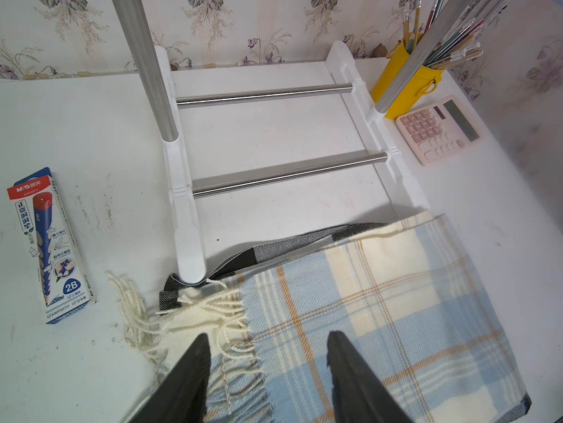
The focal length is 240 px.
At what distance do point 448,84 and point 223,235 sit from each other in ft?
2.148

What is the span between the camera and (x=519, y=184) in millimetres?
531

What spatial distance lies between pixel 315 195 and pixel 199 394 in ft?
1.160

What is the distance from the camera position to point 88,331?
0.277 m

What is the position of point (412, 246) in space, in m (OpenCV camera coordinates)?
(0.195, 0.049, 0.362)

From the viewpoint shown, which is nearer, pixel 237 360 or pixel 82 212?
pixel 237 360

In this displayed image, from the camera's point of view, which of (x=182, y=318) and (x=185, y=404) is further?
(x=182, y=318)

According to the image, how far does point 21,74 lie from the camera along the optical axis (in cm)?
38.6

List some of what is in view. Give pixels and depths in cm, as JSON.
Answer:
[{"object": "yellow cup", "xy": [417, 91], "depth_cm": 45.7}, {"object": "dark grey checked cloth", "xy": [256, 252], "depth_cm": 34.3}, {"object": "red-and-blue pencil carton", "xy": [48, 249], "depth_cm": 28.3}]

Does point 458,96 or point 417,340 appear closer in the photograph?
point 417,340

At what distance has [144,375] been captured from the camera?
0.903ft

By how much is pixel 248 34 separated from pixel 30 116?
0.395 metres

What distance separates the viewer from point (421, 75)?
16.70 inches

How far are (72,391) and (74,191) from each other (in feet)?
0.772

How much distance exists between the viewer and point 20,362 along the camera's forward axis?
0.254 metres

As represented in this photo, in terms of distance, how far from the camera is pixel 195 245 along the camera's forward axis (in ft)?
0.973

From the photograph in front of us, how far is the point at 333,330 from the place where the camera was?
1.002 feet

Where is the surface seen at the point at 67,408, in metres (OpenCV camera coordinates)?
(-0.233, 0.200, 0.250)
